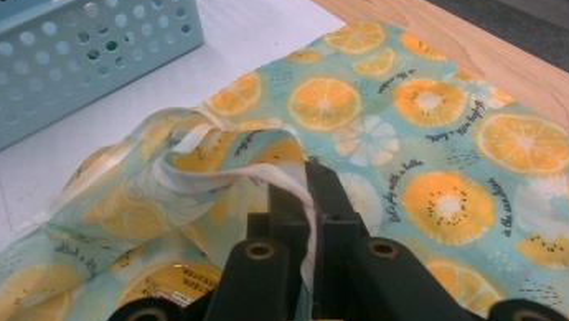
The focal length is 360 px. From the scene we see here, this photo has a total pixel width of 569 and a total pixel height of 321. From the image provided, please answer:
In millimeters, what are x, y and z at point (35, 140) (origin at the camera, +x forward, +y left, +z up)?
(267, 193, 15)

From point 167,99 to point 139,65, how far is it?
1.54 inches

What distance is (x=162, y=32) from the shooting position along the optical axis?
280mm

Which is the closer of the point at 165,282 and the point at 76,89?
the point at 165,282

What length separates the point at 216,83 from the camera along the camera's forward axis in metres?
0.288

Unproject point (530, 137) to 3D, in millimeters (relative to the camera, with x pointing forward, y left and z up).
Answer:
(221, -146, 14)

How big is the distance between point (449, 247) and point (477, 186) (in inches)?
1.67

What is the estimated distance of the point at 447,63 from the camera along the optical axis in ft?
0.882

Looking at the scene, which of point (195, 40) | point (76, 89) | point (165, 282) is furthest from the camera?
point (195, 40)

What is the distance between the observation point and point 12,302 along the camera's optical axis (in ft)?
0.544

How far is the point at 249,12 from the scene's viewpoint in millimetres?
338

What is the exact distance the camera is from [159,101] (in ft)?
0.923

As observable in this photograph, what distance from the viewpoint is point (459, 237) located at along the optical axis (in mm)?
194

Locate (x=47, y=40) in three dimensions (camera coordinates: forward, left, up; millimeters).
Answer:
(231, 158, 80)

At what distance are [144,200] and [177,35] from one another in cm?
18.1

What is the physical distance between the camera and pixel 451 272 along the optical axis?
18.4 centimetres

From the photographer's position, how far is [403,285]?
62mm

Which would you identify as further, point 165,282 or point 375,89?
point 375,89

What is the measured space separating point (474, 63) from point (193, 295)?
278mm

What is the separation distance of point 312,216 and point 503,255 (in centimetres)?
15.0

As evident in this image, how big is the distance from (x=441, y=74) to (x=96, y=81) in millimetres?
258

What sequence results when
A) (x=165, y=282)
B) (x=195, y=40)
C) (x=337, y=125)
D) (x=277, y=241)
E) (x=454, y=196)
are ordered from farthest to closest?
(x=195, y=40) → (x=337, y=125) → (x=454, y=196) → (x=165, y=282) → (x=277, y=241)

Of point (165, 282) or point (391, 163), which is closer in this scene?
point (165, 282)
